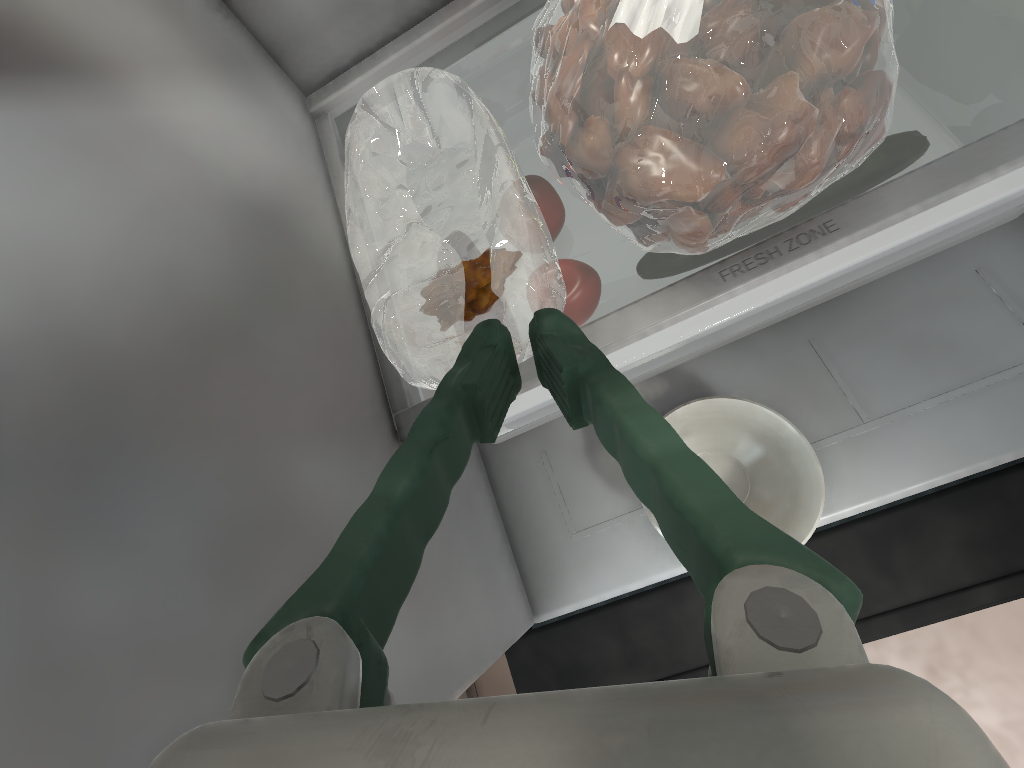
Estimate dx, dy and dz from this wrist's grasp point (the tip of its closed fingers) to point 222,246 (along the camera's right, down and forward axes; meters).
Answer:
(-0.139, -0.050, 0.027)

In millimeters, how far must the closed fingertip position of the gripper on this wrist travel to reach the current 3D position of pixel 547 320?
23

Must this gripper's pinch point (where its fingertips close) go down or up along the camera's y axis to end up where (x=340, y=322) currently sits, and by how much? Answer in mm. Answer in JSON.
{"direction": "up", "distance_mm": 25}

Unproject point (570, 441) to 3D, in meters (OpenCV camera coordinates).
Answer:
(0.052, 0.052, 0.393)

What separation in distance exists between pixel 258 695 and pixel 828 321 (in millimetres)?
422

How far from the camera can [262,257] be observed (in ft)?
0.750

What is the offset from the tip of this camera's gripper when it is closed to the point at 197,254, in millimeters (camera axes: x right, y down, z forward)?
(-139, -41, 10)

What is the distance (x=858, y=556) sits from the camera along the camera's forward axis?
33.5 cm

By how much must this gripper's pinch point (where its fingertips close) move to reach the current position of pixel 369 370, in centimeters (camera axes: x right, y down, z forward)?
(-9.7, 0.5, 10.8)

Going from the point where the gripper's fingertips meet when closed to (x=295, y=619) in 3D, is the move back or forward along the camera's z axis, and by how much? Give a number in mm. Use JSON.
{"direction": "back", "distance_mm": 94}

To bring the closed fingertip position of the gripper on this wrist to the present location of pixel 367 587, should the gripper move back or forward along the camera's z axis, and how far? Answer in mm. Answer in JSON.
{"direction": "back", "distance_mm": 86}

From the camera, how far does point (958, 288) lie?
0.332 meters

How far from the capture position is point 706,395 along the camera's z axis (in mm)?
368

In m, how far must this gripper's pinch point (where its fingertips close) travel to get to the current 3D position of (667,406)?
0.239

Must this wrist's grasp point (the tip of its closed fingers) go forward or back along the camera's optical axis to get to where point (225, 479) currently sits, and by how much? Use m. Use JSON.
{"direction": "back", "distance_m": 0.023}

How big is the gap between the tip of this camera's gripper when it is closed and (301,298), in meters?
0.146

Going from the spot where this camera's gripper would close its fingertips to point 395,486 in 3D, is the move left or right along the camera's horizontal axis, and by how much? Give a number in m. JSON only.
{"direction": "left", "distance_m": 0.034}

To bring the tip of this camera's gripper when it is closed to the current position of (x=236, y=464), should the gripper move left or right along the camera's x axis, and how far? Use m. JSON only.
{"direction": "left", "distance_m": 0.106}

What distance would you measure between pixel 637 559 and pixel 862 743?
0.335 m
